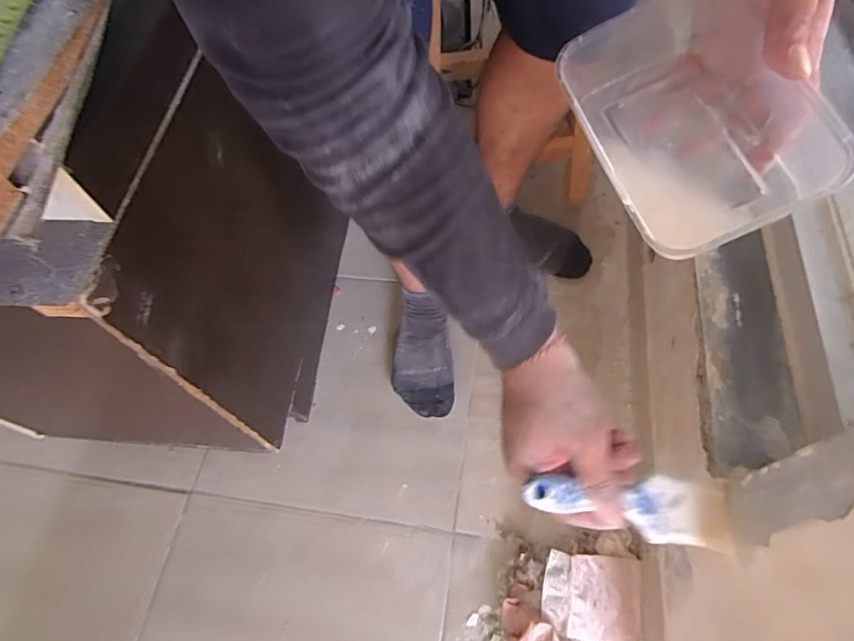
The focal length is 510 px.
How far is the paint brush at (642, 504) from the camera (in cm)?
37.1
